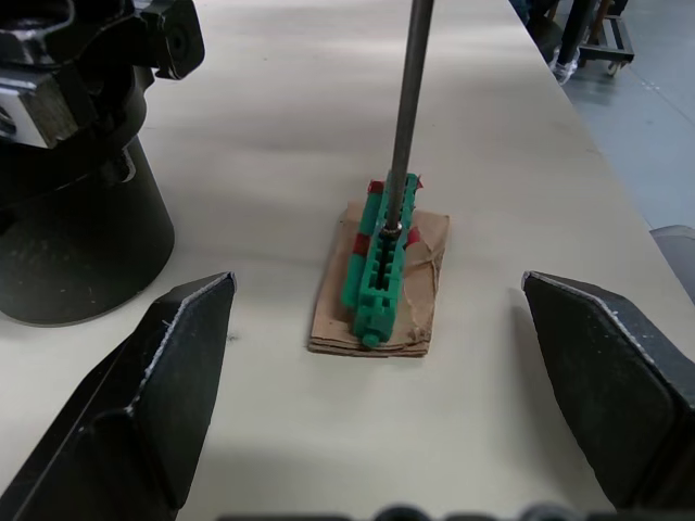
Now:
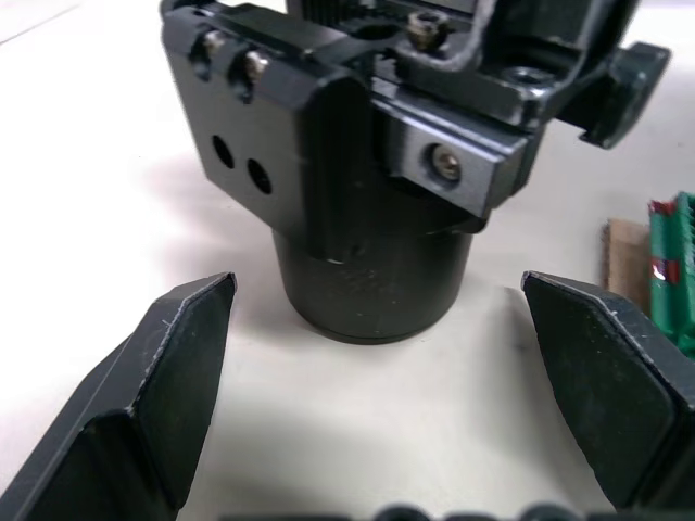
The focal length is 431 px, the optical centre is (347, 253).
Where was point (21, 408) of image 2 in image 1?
out of view
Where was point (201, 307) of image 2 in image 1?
on the gripper
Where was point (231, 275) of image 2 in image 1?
on the gripper
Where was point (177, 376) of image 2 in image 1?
on the gripper
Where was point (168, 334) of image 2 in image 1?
on the gripper
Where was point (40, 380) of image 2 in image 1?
out of view
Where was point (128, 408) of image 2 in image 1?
on the gripper
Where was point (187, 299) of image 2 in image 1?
on the gripper
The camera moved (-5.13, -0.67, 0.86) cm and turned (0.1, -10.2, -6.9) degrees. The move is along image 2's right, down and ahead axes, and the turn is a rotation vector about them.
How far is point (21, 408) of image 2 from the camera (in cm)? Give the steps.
Match in image 1: out of view, so can't triangulate
Estimated depth: about 8.9 cm
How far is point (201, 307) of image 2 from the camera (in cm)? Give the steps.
Match in image 1: it moves with the camera, so can't triangulate
Estimated depth: about 7.7 cm
